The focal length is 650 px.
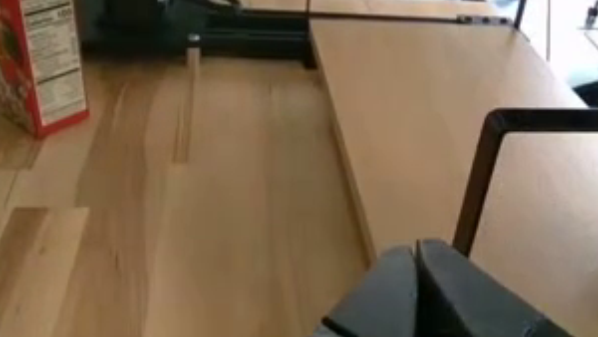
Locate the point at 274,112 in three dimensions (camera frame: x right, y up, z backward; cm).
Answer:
(-1.8, 4.5, -52.3)

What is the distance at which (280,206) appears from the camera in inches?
16.76

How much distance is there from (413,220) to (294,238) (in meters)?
0.083

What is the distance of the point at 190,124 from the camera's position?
0.501m

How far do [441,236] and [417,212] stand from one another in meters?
0.022

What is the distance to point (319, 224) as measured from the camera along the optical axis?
1.352 feet

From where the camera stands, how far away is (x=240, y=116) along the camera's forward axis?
1.696ft

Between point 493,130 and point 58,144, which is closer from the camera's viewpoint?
point 493,130

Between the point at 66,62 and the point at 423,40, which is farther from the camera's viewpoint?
the point at 423,40

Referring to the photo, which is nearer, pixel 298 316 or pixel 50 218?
pixel 298 316

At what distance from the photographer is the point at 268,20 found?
63.4 centimetres

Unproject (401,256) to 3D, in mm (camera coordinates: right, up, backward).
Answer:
(15, -13, -95)

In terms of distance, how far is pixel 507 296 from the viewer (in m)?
0.079

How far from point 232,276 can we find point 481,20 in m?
0.430

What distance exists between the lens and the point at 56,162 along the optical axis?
0.451 meters

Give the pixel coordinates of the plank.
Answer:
(507, 192)

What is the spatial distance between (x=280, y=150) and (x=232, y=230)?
0.096m

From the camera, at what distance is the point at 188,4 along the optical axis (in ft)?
2.025
